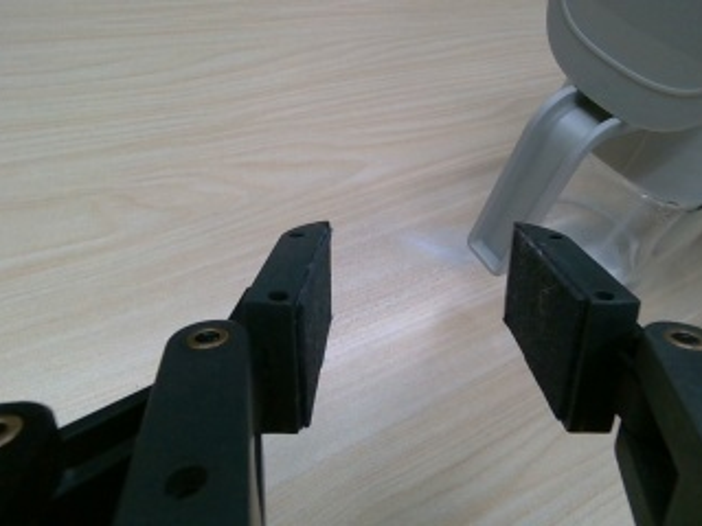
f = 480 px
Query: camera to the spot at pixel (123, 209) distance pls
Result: approx. 21.8 centimeters
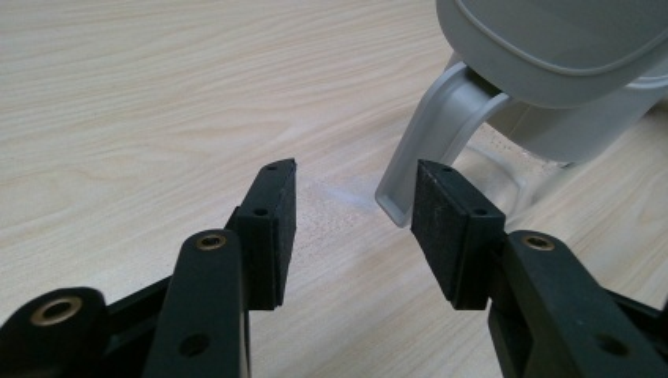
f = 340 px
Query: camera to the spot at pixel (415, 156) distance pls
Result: approx. 13.8 centimeters
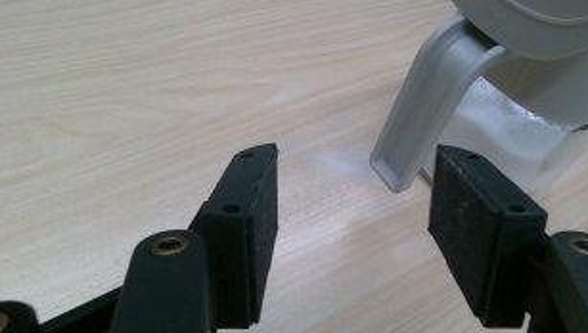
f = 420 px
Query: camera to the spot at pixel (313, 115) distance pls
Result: approx. 23.8 centimeters
